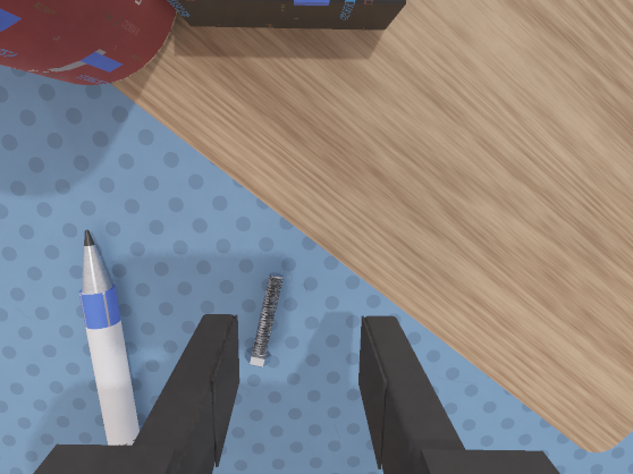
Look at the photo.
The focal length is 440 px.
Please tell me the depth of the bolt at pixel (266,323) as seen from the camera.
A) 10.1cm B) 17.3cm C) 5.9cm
B
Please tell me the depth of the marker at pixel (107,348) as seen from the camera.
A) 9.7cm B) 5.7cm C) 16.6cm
C
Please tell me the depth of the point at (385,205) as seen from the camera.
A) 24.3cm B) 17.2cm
B
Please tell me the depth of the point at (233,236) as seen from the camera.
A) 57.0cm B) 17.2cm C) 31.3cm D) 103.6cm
B
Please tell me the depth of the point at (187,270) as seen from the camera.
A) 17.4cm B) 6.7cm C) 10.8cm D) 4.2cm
A
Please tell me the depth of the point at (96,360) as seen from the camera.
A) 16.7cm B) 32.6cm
A
